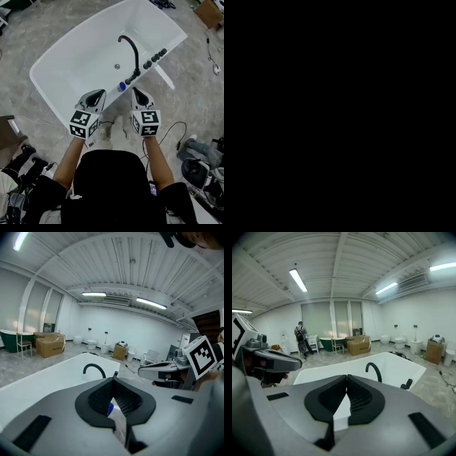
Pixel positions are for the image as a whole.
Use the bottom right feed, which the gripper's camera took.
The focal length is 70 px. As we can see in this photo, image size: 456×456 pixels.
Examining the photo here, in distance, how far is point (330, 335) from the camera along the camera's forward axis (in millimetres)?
3799

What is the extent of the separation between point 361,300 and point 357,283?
59.59 inches

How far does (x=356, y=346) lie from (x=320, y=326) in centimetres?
237.3

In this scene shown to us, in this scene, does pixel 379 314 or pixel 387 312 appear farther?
pixel 379 314

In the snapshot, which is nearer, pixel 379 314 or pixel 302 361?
pixel 302 361

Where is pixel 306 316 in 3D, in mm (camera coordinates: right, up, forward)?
(-2096, 1535, 3302)

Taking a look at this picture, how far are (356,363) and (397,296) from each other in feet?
12.39

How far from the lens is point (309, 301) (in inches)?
122.22

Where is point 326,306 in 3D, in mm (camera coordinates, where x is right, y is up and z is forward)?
(-1017, 2074, 3412)

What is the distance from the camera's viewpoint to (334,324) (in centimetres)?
366.1

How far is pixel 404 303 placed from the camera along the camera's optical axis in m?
2.25

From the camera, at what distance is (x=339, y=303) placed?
11.511 feet

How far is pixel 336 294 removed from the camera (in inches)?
119.71

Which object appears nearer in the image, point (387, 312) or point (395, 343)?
point (395, 343)

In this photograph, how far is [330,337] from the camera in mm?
3825

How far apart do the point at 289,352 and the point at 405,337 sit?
630.1 cm

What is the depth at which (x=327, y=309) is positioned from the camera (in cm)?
346.6
